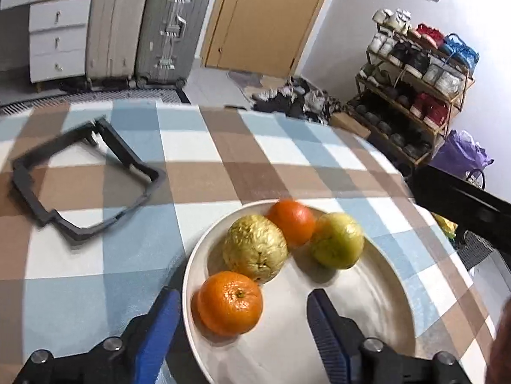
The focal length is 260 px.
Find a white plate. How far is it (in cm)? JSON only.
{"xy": [267, 373], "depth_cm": 15.7}
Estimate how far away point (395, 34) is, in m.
1.12
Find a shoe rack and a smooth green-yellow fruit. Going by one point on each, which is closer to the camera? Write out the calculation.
Shoe rack: at (453, 102), depth ≈ 99.4 cm
Smooth green-yellow fruit: at (336, 243), depth ≈ 20.5 cm
Compare the depths: 20.5 < 99.4
Closer: smooth green-yellow fruit
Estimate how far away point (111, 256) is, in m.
0.18
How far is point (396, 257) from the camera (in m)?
0.28
